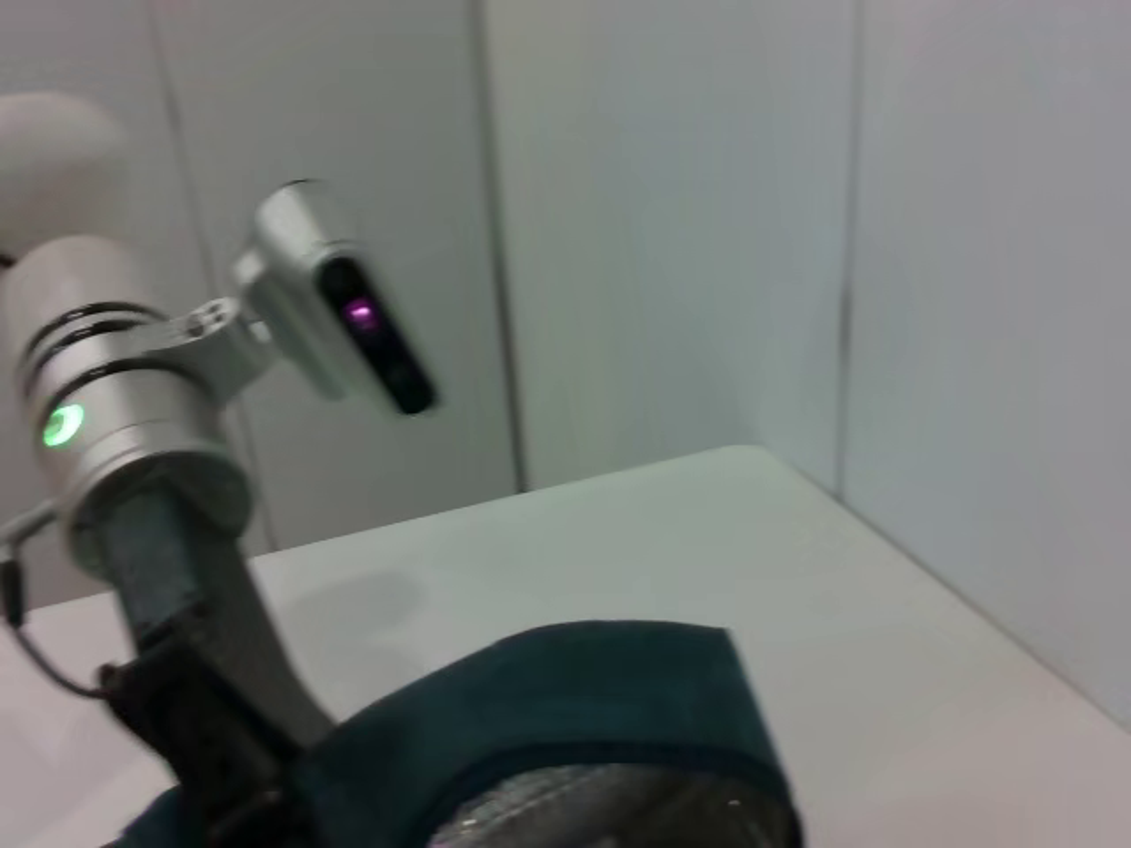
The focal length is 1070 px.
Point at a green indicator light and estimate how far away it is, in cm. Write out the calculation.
Position in the image: (64, 423)
Edges: (44, 443), (80, 407)
Span in pixels = √((80 - 44)² + (443 - 407)²) = 51 px
True span ≈ 1.7 cm
Distance from the camera = focal length · true span / span in pixels = 1070 · 1.7 / 51 = 35.7 cm
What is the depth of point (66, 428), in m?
0.36
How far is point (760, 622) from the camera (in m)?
0.63
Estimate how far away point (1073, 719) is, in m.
0.53
